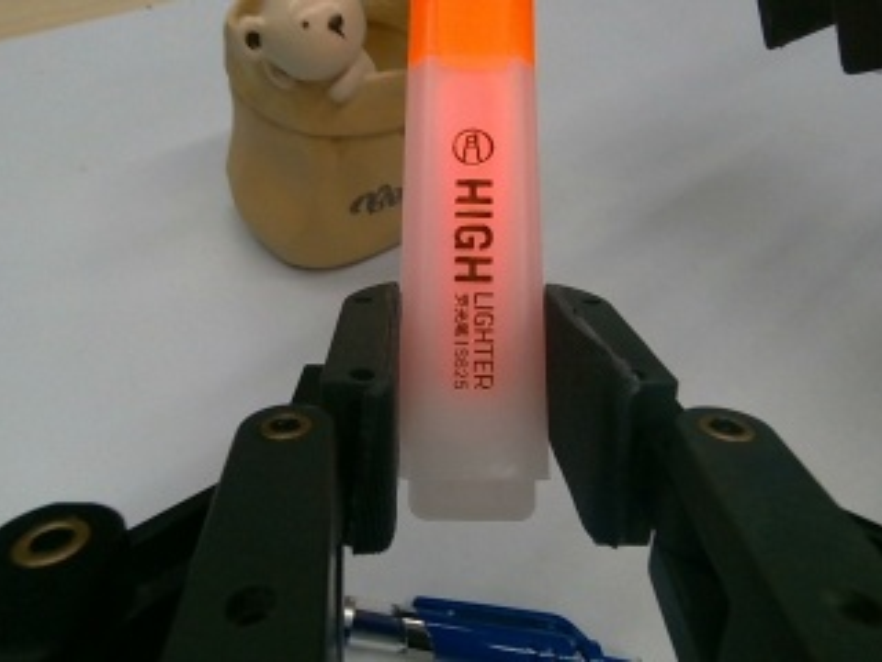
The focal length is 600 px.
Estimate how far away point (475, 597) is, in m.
0.165
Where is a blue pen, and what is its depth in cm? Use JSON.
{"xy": [447, 627], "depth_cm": 15.1}
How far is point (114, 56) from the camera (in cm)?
29.4
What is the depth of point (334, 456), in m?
0.069
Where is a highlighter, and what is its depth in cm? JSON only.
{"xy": [472, 417], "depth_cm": 9.2}
